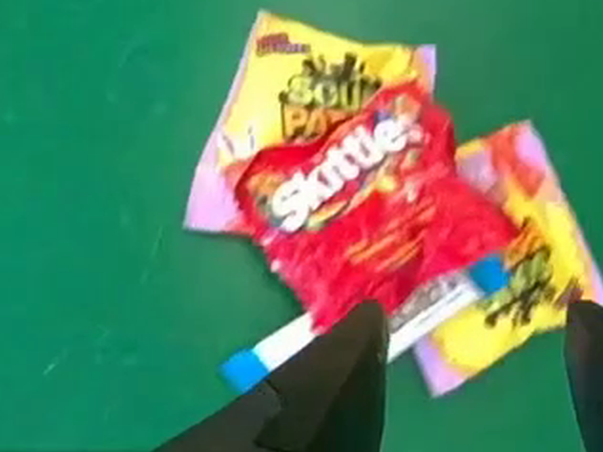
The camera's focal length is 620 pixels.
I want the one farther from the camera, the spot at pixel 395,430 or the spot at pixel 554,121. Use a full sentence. Of the spot at pixel 395,430 and the spot at pixel 554,121, the one farther from the camera is the spot at pixel 554,121.
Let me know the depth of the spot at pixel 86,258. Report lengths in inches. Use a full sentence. The image puts the spot at pixel 86,258 at a depth of 8.2 inches.
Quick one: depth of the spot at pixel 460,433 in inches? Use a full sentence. The distance from the camera to the spot at pixel 460,433 comes out to 8.3 inches.
